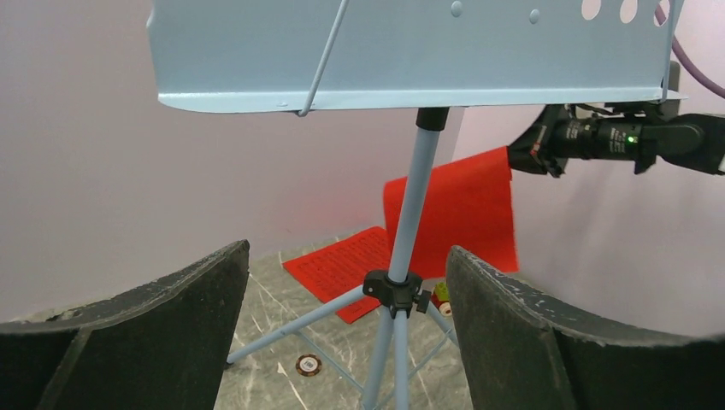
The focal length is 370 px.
Operator: please estimate depth for the spot at x=644, y=269
[a] 28 inches
[b] 55 inches
Robot: [a]
Operator: From the camera's point of view, is the spot at x=608, y=21 or the spot at x=109, y=211 farther away?
[a] the spot at x=608, y=21
[b] the spot at x=109, y=211
Robot: [b]
Operator: How far off is the spot at x=644, y=269 from the spot at x=608, y=21?
[a] 24 inches
[b] 46 inches
[c] 13 inches
Robot: [a]
Operator: i need the depth for the spot at x=83, y=238
[a] 23 inches
[b] 40 inches
Robot: [a]
Operator: For this image, determine the depth of the spot at x=558, y=27.
[a] 10 inches
[b] 5 inches
[c] 2 inches
[d] 21 inches
Robot: [a]
Operator: From the camera's viewpoint, is the spot at x=206, y=355 closer in than the spot at x=356, y=45?
[a] Yes
[b] No
Robot: [a]
